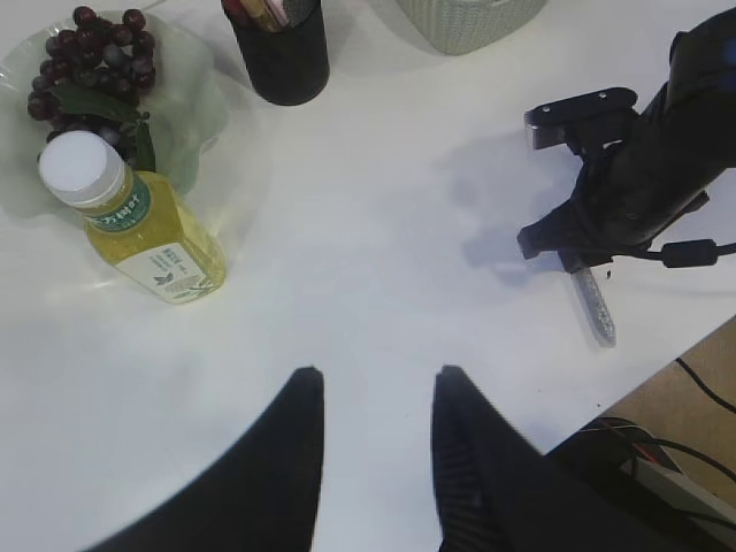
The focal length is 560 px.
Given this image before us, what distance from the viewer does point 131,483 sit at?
44.9 cm

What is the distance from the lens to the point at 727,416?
114.9cm

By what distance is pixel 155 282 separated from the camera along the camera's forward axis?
0.43 m

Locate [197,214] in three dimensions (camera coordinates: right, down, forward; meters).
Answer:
(-0.157, -0.039, 0.521)

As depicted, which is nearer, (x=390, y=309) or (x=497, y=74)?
(x=390, y=309)

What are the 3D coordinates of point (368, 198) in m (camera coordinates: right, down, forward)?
(0.000, -0.055, 0.523)

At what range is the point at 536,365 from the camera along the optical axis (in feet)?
1.55

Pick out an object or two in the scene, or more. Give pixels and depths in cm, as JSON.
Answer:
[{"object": "glittery colored glue", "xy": [597, 306], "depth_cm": 48.3}]

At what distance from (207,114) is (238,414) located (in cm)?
26.6

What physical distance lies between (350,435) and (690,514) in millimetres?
543

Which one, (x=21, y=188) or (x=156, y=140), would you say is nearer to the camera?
(x=21, y=188)

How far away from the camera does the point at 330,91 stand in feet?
1.84

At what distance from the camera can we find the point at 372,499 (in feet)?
1.45

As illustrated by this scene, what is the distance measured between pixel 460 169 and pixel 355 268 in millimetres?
138

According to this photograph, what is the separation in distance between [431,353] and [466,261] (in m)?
0.09

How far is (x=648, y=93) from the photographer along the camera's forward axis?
55.4cm

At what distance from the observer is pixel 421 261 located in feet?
1.65

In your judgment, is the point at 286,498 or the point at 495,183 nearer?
the point at 286,498
